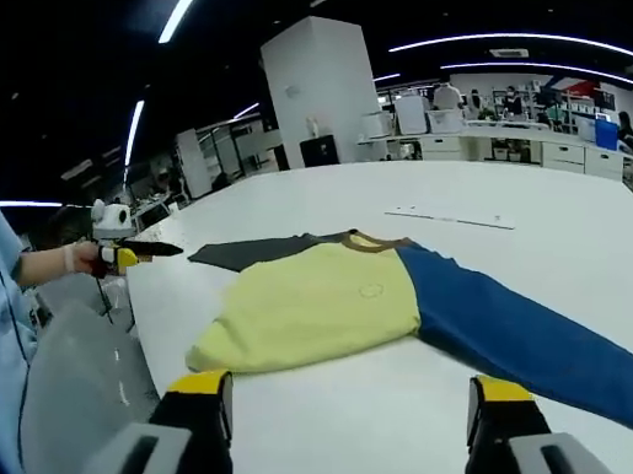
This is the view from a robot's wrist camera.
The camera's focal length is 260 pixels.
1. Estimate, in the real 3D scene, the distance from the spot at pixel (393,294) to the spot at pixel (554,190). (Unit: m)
It comes to 0.608 m.
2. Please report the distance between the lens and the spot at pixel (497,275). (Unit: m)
Roughly 0.289 m.
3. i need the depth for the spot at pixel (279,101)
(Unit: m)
The camera is 3.044 m from the spot at pixel (279,101).
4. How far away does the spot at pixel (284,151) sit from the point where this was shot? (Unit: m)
The camera is 3.389 m from the spot at pixel (284,151).
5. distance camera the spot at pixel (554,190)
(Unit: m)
Depth: 0.480 m.
